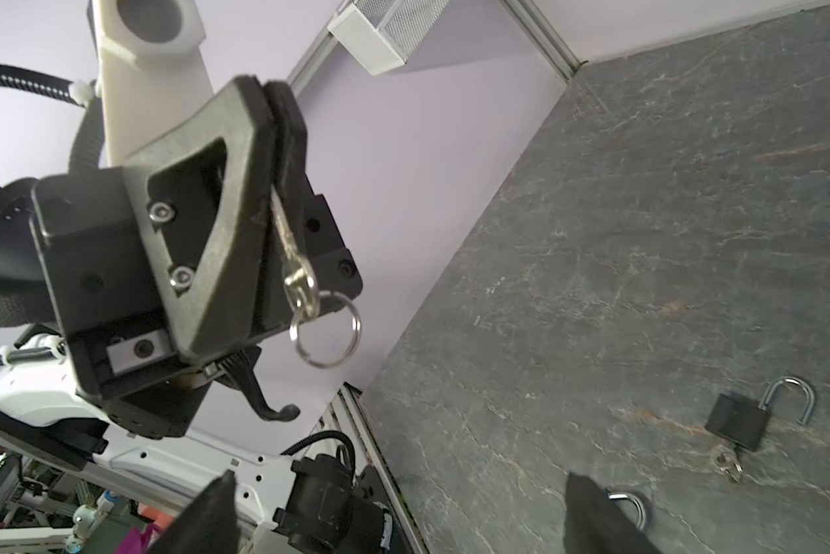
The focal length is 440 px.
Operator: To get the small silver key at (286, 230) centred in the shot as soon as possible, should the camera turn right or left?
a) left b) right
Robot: a
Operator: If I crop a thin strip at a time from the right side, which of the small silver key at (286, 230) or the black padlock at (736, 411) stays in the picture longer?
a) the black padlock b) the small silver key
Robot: b
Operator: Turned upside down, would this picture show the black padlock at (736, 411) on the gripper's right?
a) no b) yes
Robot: a
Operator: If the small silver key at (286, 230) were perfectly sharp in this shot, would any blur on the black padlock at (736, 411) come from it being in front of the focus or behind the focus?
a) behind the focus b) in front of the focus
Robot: a
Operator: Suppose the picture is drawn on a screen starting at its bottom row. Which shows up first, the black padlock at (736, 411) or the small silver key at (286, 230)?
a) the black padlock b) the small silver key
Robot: a
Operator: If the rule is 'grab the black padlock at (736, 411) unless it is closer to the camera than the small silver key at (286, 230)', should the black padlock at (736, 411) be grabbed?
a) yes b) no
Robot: a
